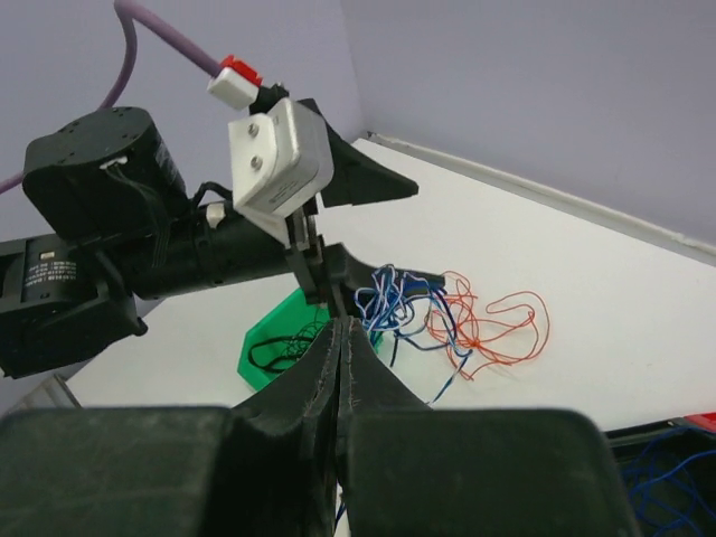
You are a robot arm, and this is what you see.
The real-world distance between the point at column 523, row 396 and the point at column 697, row 216 is approximately 0.371 meters.
Of the pair the point at column 533, row 73 and the point at column 274, row 195, the one farther out is the point at column 533, row 73.
The nearer to the camera, of the point at column 389, row 280 and the point at column 543, row 363, is the point at column 389, row 280.
The depth at the point at column 523, row 396 is 0.533 meters.
